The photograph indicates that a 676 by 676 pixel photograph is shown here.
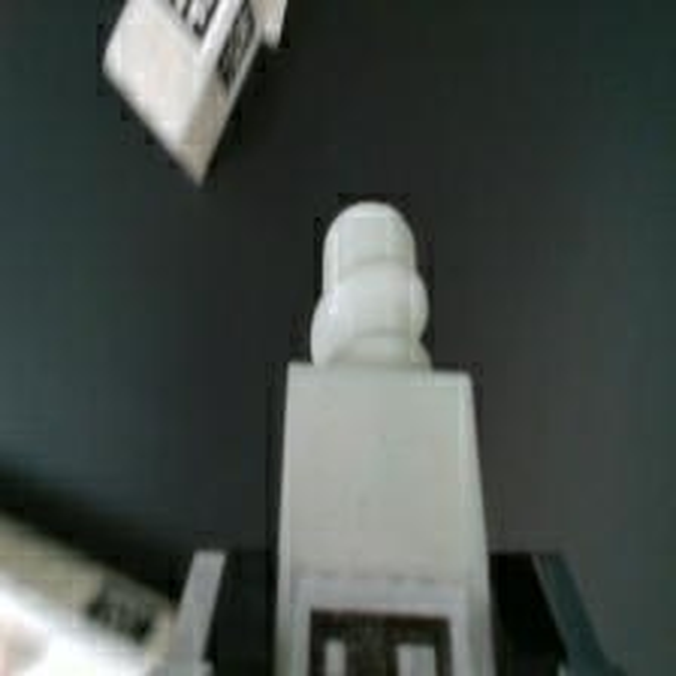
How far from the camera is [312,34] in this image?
0.635ft

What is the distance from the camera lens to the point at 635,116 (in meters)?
0.203

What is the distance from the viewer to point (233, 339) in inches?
7.53

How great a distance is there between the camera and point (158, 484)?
0.629 feet

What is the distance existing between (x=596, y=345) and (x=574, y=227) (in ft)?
0.095

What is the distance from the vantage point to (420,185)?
198 millimetres

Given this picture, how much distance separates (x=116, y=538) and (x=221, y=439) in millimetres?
48

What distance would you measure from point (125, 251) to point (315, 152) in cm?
8.0

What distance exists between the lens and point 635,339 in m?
0.202

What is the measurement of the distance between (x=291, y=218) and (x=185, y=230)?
0.139 feet

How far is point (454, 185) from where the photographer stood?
199mm

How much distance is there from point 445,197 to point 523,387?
0.055m

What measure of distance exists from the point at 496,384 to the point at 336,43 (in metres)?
0.102

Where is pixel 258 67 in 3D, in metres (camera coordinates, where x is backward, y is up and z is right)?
(-0.194, 0.060, -0.034)

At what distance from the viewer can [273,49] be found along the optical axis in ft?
0.637

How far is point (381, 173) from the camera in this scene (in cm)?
19.6

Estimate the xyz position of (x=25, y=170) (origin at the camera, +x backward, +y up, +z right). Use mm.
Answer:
(-193, 37, -128)

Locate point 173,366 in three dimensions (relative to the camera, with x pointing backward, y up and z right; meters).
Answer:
(-0.192, -0.008, -0.068)
